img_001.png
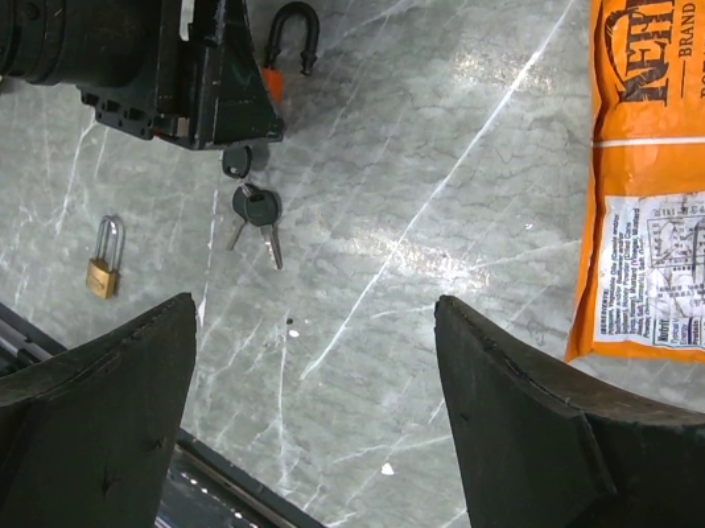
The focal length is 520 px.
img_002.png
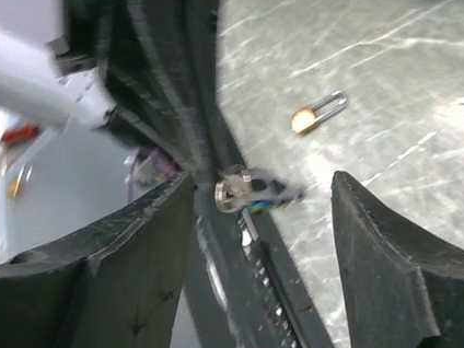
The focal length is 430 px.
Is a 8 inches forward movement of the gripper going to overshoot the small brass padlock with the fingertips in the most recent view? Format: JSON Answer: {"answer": false}
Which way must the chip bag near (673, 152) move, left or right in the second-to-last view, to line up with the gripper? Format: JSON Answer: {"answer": "left"}
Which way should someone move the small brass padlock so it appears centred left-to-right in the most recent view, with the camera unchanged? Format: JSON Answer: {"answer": "left"}
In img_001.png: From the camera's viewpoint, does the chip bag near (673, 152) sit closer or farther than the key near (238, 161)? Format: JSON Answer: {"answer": "closer"}
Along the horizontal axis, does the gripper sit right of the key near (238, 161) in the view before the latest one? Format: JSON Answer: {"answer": true}
